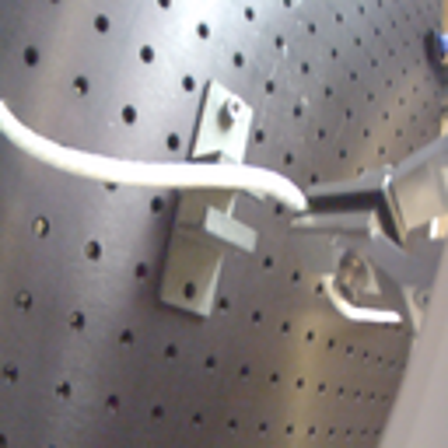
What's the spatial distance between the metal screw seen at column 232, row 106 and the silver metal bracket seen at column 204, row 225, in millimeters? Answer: Roughly 60 millimetres.
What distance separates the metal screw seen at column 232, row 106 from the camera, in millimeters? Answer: Roughly 190 millimetres.
